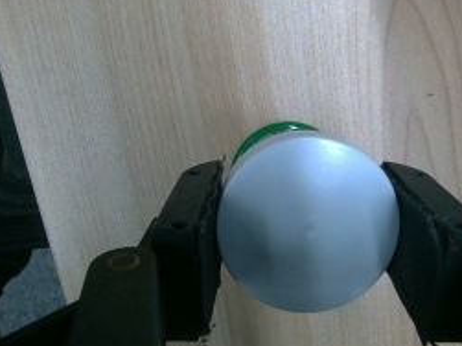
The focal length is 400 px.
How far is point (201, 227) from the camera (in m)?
0.07
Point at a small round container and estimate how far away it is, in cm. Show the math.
Location: (308, 210)
Endpoints: (270, 305), (342, 141)
Size in pixels = sqrt((342 - 270)^2 + (305 - 141)^2) = 179 px
True size: about 3.9 cm
Distance = focal length * true size / size in pixels = 400 * 3.9 / 179 = 8.7 cm
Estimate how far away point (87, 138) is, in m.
0.13
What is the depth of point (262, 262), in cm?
8.6
